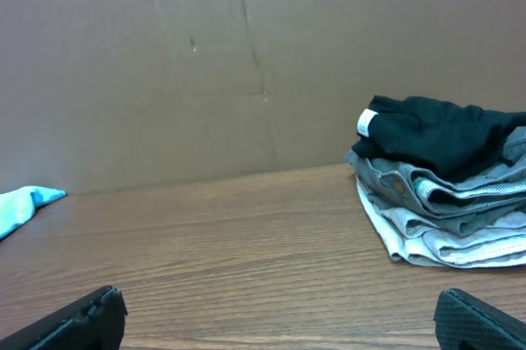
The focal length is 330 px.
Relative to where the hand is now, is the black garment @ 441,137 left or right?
Right.
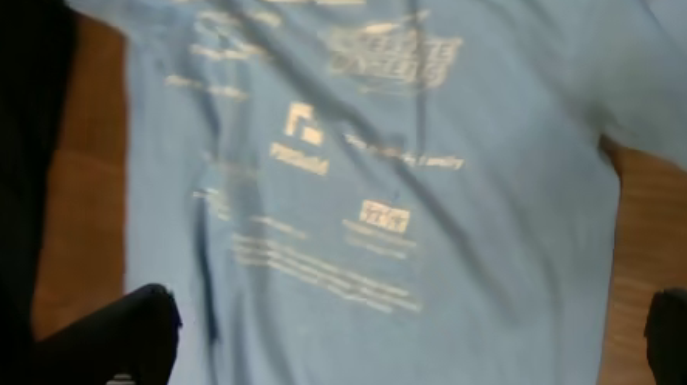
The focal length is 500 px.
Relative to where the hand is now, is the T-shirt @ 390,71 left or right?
Left.
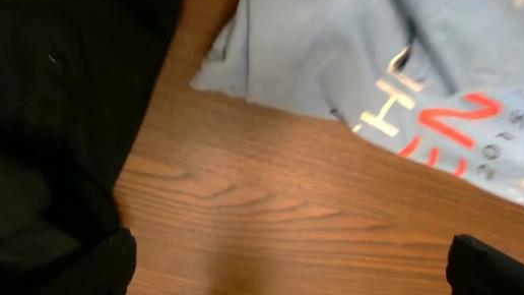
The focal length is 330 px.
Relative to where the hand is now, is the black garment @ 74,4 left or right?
Left.
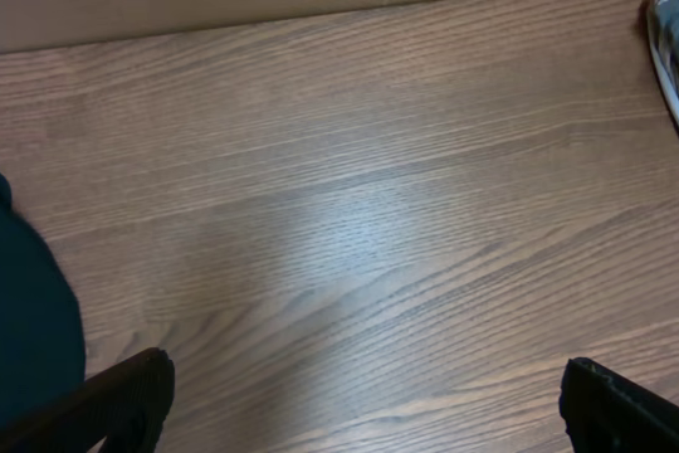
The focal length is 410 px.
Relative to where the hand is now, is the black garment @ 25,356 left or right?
Left.
